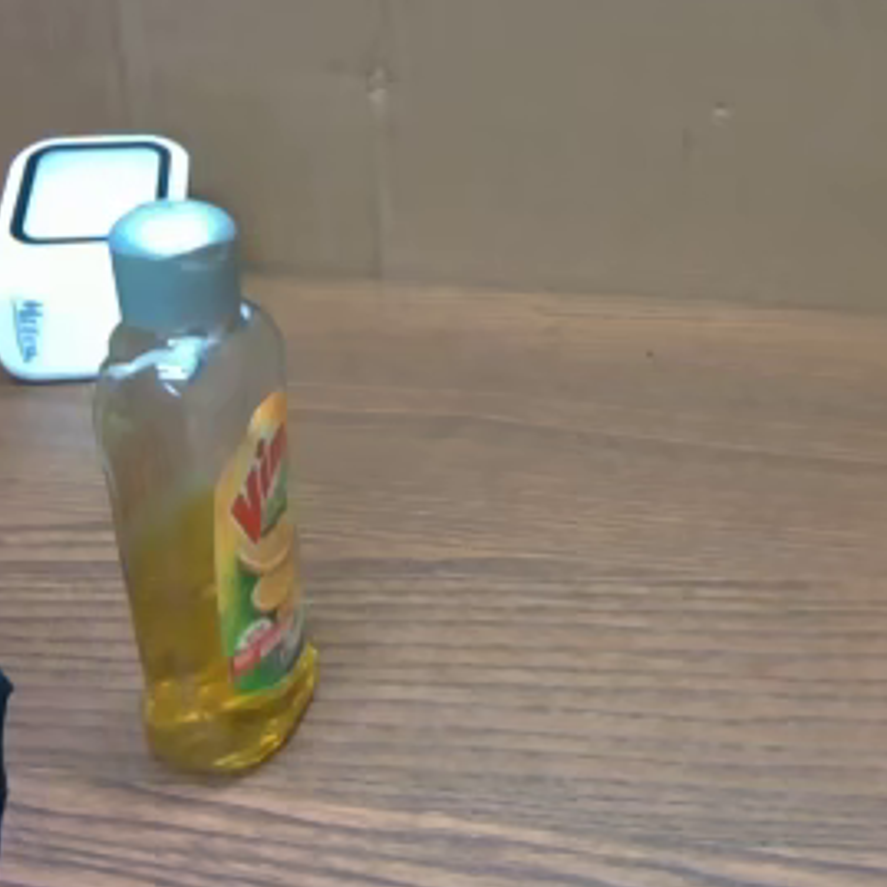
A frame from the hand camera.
If a level laser beam moves upward across the image from its bottom, which of the white barcode scanner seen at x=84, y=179 or the yellow bottle seen at x=192, y=374 does it cross first?
1: the yellow bottle
2: the white barcode scanner
Answer:
1
Which has less clearance from the photo's bottom edge, the white barcode scanner or the yellow bottle seen at x=192, y=374?
1: the yellow bottle
2: the white barcode scanner
Answer:
1
Towing the yellow bottle seen at x=192, y=374 and the white barcode scanner away from the lens together, is the white barcode scanner the trailing one?
1: yes
2: no
Answer:
2
